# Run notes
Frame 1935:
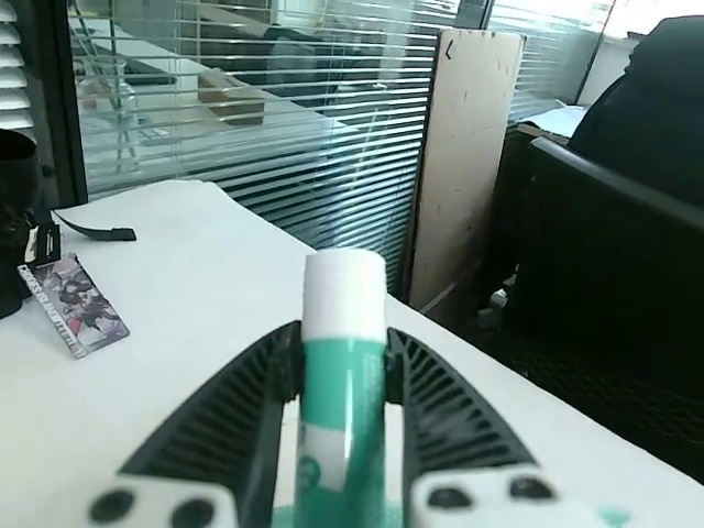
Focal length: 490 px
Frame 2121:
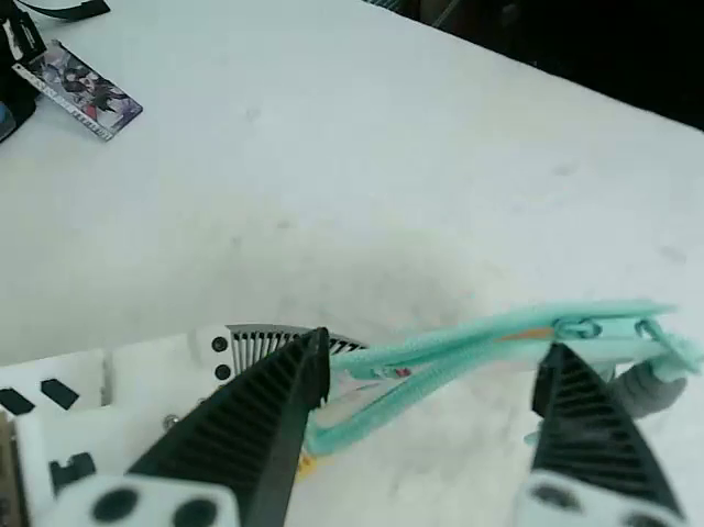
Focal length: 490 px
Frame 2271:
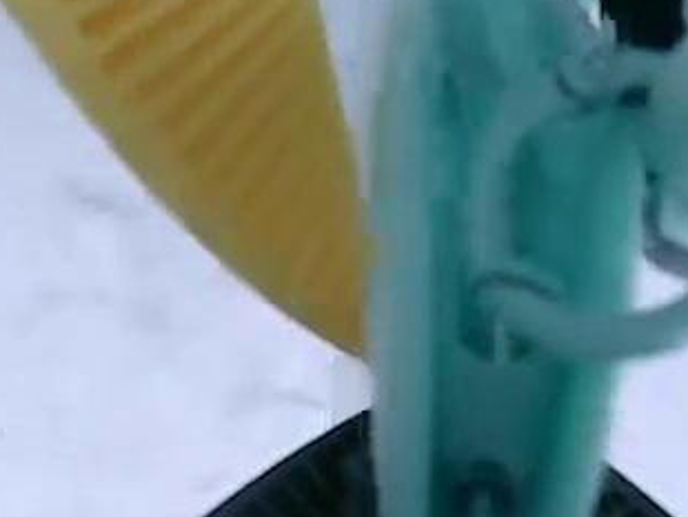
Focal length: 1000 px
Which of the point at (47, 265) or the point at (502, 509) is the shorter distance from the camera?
The point at (502, 509)
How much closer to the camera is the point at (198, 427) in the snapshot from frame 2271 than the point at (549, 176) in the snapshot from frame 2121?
102 mm
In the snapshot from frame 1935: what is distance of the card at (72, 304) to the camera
~444 mm
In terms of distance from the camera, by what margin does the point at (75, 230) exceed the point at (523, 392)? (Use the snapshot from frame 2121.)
~81 mm
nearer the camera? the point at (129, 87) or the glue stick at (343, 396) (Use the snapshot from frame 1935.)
The glue stick at (343, 396)
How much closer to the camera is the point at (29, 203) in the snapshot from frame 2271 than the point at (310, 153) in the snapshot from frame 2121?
164 mm
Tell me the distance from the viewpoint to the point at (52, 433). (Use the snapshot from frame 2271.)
~300 mm
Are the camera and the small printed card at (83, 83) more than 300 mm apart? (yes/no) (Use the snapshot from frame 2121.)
Yes
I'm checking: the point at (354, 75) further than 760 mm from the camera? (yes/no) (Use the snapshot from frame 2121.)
No
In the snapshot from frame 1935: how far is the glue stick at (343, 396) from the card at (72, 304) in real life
~410 mm
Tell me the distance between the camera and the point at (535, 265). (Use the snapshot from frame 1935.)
~699 mm
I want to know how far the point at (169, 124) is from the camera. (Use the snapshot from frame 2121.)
~463 mm
